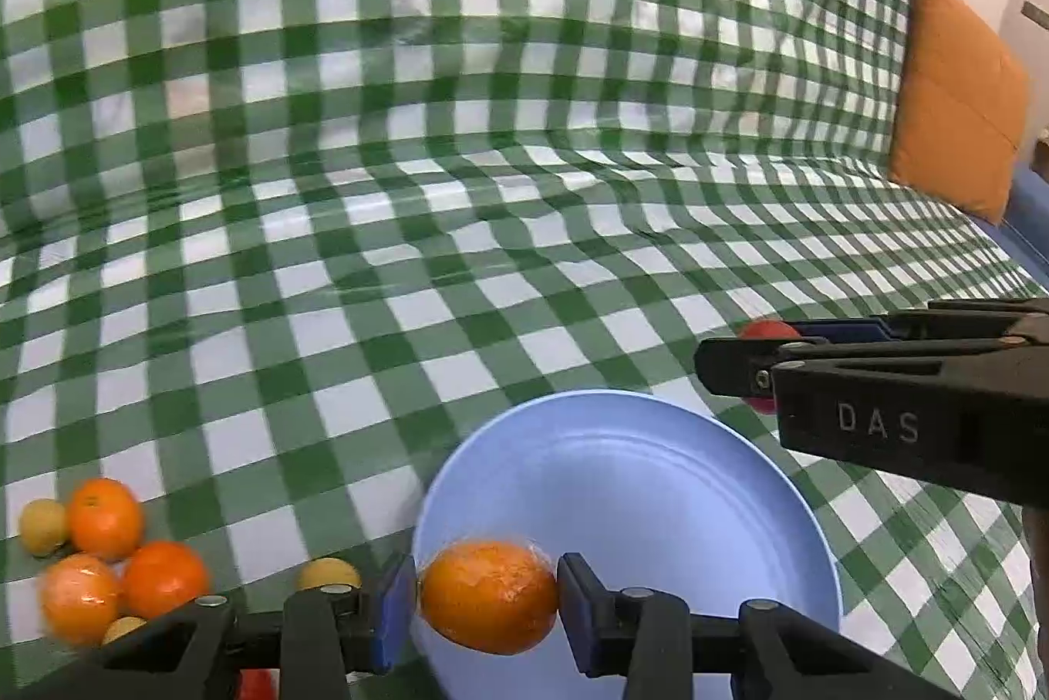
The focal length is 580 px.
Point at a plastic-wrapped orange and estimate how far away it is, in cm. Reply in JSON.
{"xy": [490, 595], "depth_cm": 12.8}
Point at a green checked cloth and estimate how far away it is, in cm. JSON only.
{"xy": [250, 205], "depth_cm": 38.3}
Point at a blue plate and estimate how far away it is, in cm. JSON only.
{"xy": [631, 481], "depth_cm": 28.0}
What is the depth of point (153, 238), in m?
0.353
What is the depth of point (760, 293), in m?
0.411
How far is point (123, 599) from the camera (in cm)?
19.5
